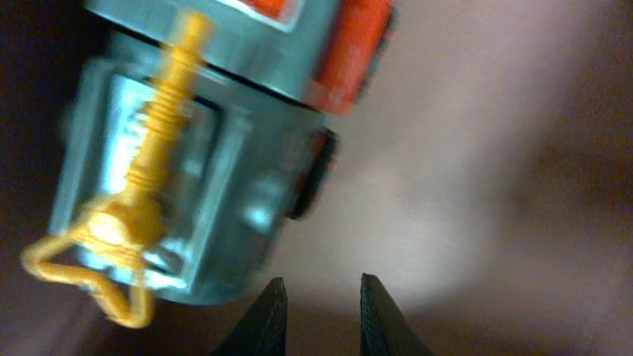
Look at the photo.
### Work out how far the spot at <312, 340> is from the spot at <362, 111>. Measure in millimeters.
around 106 millimeters

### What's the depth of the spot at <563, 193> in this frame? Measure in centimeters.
around 12.4 centimeters

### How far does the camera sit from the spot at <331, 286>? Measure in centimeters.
around 14.2 centimeters

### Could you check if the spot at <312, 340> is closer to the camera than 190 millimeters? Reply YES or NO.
YES

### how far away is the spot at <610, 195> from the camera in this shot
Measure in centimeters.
around 12.2 centimeters

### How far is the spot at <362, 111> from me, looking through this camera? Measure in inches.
around 4.9 inches

